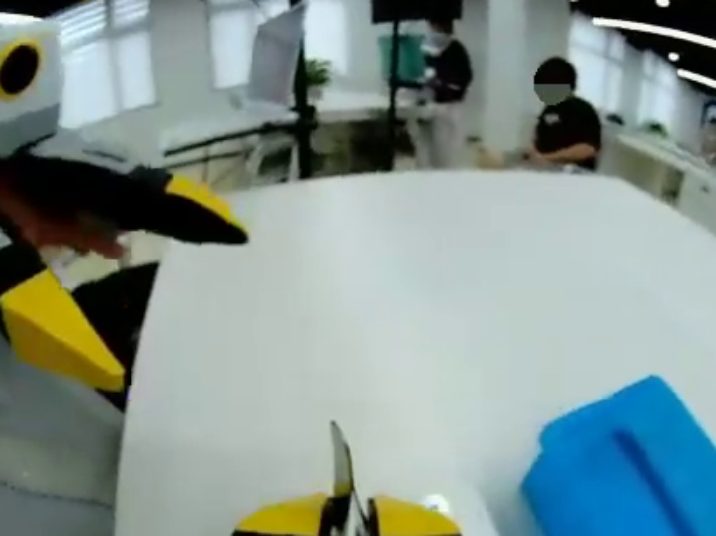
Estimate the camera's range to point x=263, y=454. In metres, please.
0.214 metres
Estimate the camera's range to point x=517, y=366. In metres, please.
0.281 metres
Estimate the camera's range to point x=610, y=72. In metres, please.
3.640 metres
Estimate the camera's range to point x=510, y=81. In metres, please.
3.204 metres
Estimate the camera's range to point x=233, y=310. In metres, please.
0.348 metres
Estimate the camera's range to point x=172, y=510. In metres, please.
0.170 metres
